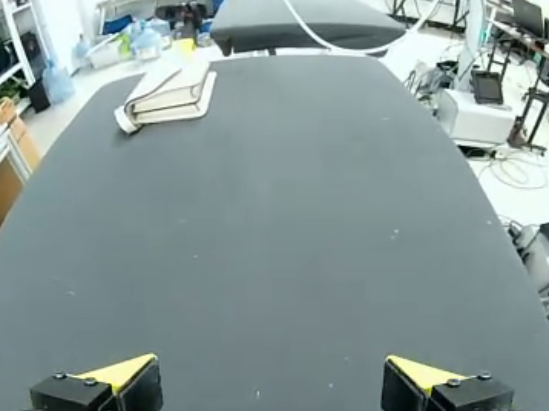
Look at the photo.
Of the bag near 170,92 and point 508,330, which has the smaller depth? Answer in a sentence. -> From the camera's viewpoint, the closer of the bag near 170,92 and point 508,330 is point 508,330.
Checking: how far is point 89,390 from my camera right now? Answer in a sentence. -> Point 89,390 has a depth from the camera of 2.5 in.
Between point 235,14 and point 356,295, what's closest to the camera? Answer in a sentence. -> Of point 235,14 and point 356,295, nearest the camera position is point 356,295.
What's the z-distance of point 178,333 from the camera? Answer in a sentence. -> The depth of point 178,333 is 10.3 in.
